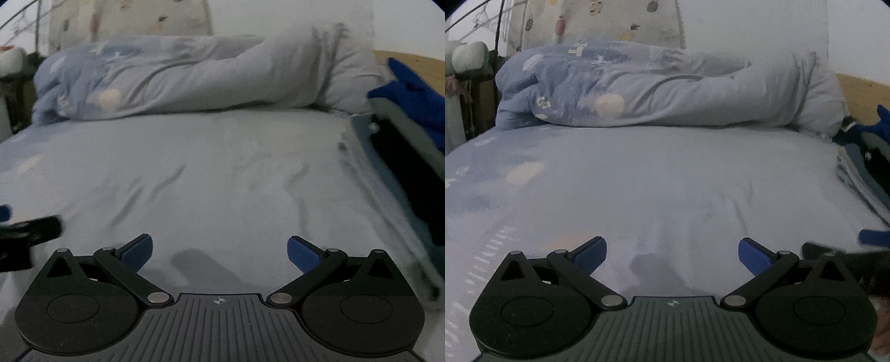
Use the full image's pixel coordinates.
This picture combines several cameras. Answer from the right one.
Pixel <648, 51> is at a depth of 617 mm.
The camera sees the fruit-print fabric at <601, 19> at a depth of 760 mm.
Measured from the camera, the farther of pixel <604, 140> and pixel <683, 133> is pixel <683, 133>.
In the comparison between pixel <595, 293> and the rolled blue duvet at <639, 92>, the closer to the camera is pixel <595, 293>.
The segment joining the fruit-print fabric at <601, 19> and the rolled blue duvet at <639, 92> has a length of 763 mm.
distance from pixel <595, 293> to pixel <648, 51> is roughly 775 mm
